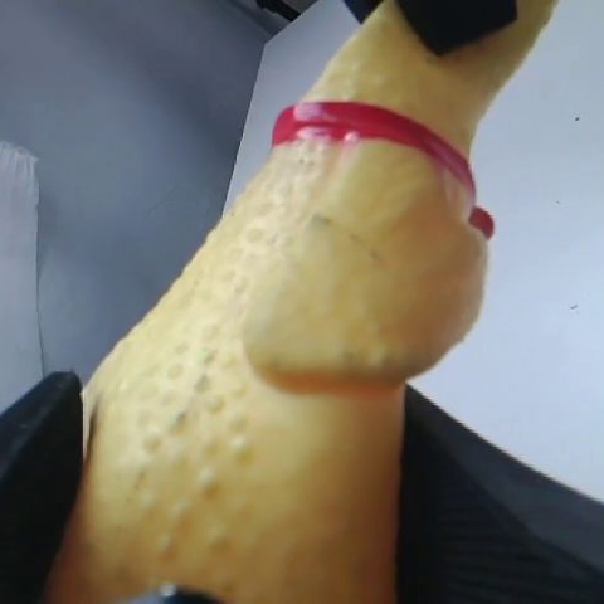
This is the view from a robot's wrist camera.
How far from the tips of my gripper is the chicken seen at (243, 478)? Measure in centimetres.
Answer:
3.0
